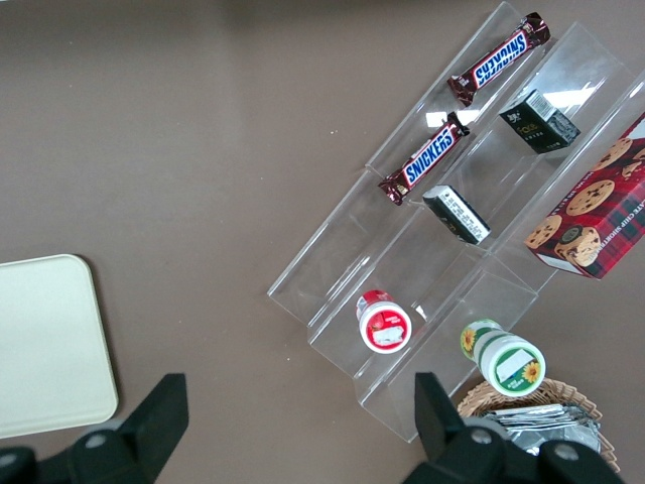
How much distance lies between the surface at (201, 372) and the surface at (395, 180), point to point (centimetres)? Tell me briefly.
The surface at (395, 180) lies at a distance from the surface at (201, 372) of about 40.2 centimetres.
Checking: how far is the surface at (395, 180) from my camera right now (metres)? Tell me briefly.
The distance between the lens and the surface at (395, 180) is 0.504 metres.
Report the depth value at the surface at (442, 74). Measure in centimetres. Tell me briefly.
The surface at (442, 74) lies at roughly 57.8 centimetres from the camera.
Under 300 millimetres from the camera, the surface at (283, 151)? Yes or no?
no
